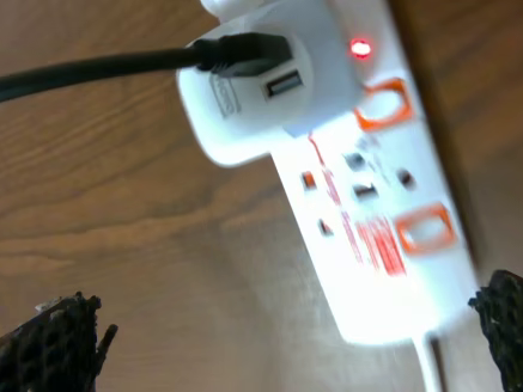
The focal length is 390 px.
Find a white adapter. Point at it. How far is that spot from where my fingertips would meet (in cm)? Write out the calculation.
Where the fingertips would meet: pixel (273, 317), depth ≈ 9.5 cm
White adapter: pixel (251, 111), depth ≈ 13.8 cm
Forward = object depth - fingertip depth = 13.8 - 9.5 = 4.3 cm
Right of the fingertips ≈ -0.8 cm
Down from the fingertips ≈ -5.7 cm
Straight-line distance = sqrt(forward^2 + right^2 + down^2) = sqrt(4.3^2 + (-0.8)^2 + (-5.7)^2) = 7.2 cm
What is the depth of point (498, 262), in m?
0.174
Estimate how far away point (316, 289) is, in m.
0.214
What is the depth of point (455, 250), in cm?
16.3
